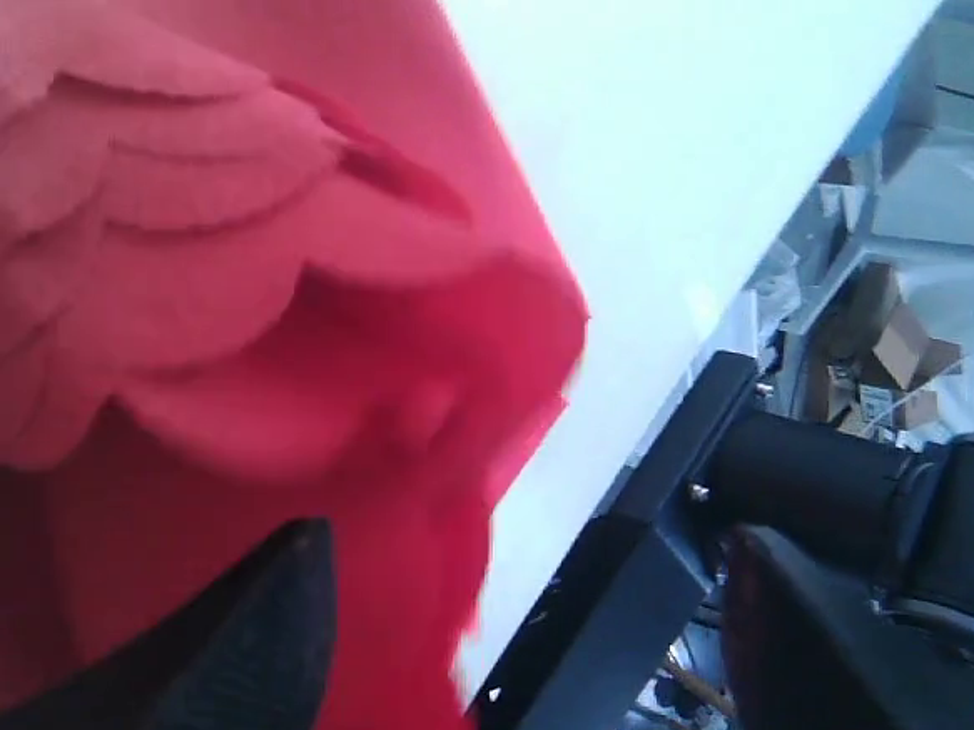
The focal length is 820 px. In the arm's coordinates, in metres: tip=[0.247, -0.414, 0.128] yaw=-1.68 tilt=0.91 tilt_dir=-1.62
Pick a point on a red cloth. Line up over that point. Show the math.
Red cloth: at (184, 176)
Going straight down, the gripper lands at: (108, 395)
Error right in the image ≈ 0.019 m
Error up in the image ≈ 0.049 m
Image right, in the arm's axes = (cos(yaw), sin(yaw)) = (cos(-1.68), sin(-1.68)) = (-0.109, -0.994)
Image up, in the arm's axes = (-sin(yaw), cos(yaw)) = (0.994, -0.109)
Move = error right × image right + error up × image up = 0.019 × (-0.109, -0.994) + 0.049 × (0.994, -0.109) = (0.047, -0.024) m
New position = tip + move = (0.247, -0.414) + (0.047, -0.024) = (0.294, -0.438) m
Length of the move = √(0.047² + (-0.024)²) = 0.053 m
Lined up before moving (within 0.02 m)? 0.053 ≥ 0.02, so no
